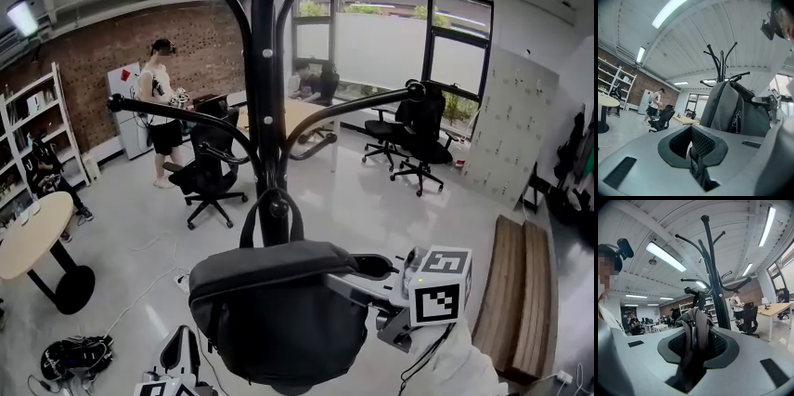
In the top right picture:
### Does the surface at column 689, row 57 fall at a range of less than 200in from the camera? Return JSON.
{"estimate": true}

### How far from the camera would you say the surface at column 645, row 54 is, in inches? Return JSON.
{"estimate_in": 58.5}

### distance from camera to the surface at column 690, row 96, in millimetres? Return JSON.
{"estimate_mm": 4673}

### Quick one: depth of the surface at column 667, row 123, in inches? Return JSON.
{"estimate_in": 56.8}

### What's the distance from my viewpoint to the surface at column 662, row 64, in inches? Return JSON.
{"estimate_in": 90.4}

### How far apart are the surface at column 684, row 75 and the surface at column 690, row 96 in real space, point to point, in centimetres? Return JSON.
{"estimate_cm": 213.5}

